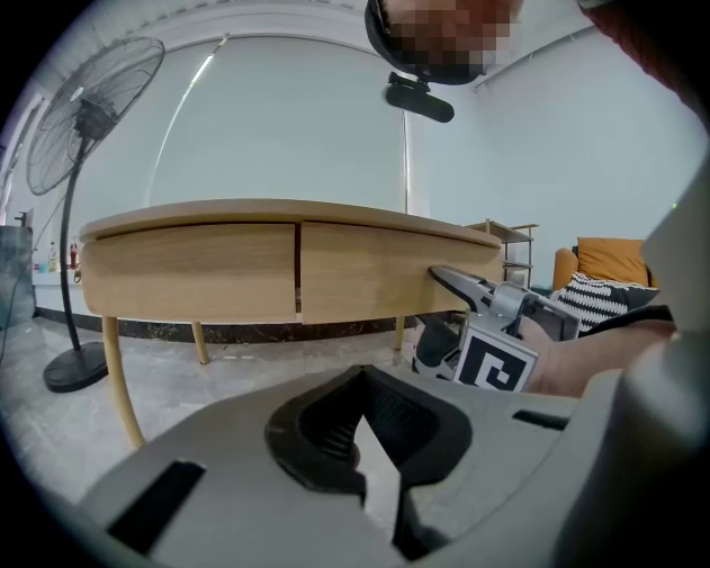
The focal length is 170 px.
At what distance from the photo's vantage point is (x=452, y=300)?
0.257 metres

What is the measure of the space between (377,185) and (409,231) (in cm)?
103.7

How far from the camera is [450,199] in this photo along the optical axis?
3.366 ft

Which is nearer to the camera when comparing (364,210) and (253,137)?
(364,210)

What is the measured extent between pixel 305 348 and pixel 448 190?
1.323 m

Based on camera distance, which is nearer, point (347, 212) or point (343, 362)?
point (347, 212)

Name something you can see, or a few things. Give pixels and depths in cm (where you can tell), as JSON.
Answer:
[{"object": "pale wall", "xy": [288, 120]}, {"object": "orange seat", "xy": [609, 258]}, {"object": "pedestal fan", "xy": [75, 133]}, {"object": "small rack", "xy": [510, 236], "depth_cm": 98.7}, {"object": "striped cushion", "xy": [582, 298]}]

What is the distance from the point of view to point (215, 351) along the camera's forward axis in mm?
605

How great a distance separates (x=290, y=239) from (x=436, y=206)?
110.4 cm

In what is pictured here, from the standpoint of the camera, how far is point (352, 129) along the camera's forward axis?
93.5cm

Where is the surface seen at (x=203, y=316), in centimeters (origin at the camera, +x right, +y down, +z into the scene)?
(-18.3, 4.0, 16.4)

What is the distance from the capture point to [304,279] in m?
0.186

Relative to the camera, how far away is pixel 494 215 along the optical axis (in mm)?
1223

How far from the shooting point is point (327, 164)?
0.925 m

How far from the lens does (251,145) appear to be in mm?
757

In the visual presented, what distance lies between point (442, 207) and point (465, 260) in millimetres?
980

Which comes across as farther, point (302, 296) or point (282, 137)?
point (282, 137)

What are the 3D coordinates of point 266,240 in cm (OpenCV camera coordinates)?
(-9.9, -4.9, 17.4)
